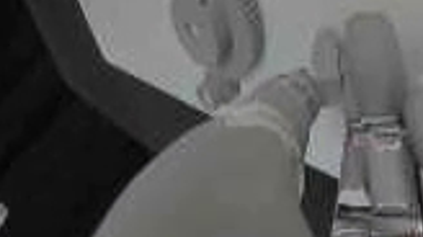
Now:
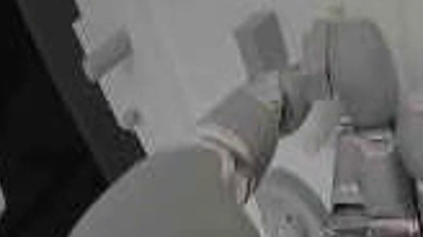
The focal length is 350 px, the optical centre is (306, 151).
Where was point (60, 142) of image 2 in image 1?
[15, 34]
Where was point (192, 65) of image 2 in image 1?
out of view
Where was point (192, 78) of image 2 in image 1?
out of view
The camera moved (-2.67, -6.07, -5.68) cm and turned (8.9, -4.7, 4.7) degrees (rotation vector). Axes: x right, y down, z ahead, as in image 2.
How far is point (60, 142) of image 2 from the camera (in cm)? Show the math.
Same point in image 1: (15, 34)
Lens distortion: too large to triangulate
Depth by eye ≈ 104.5 cm
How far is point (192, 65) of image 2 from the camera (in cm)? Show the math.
Same point in image 1: out of view, so can't triangulate
Depth by eye ≈ 22.1 cm
